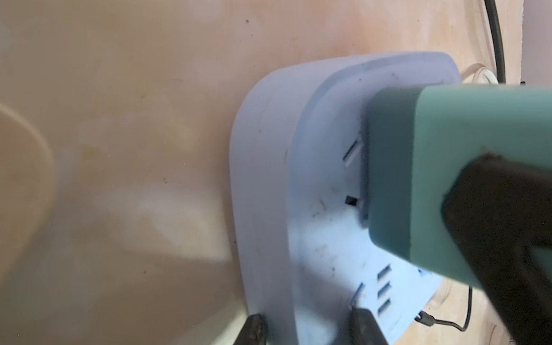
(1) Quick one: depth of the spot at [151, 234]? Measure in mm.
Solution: 86 millimetres.
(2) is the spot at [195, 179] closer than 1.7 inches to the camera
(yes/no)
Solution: No.
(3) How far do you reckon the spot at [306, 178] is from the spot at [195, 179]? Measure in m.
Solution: 0.034 metres.
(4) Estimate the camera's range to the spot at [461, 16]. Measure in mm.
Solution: 215 millimetres.
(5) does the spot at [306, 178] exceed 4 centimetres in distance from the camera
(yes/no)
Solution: Yes.
